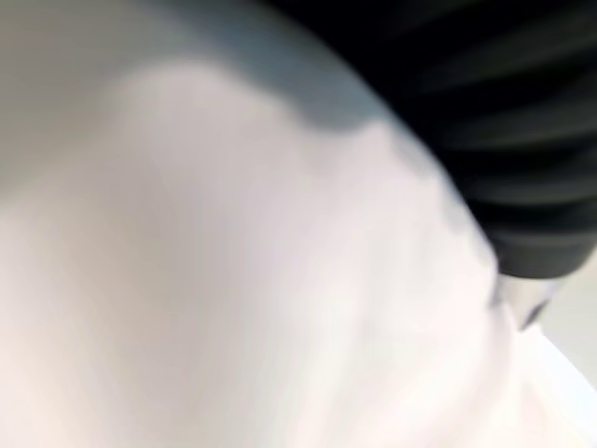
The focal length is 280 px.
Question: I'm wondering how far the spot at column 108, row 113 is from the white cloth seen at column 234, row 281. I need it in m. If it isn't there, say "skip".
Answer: 0.091

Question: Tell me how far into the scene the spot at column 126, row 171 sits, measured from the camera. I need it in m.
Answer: 0.123

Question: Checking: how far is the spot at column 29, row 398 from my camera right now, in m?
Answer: 0.113

